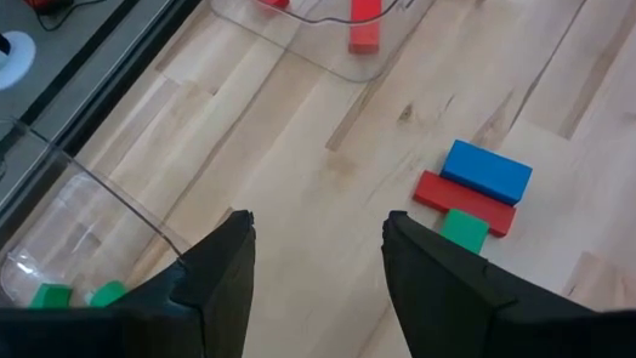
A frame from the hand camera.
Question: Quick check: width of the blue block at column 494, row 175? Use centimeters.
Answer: The blue block at column 494, row 175: about 3 cm.

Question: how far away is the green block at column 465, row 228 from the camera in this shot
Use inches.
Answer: About 12 in.

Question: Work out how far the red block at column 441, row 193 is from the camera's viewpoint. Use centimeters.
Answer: Somewhere near 32 cm.

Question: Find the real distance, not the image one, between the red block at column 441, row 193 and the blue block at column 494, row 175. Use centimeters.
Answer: Roughly 4 cm.

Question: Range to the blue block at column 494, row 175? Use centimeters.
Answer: Somewhere near 30 cm.

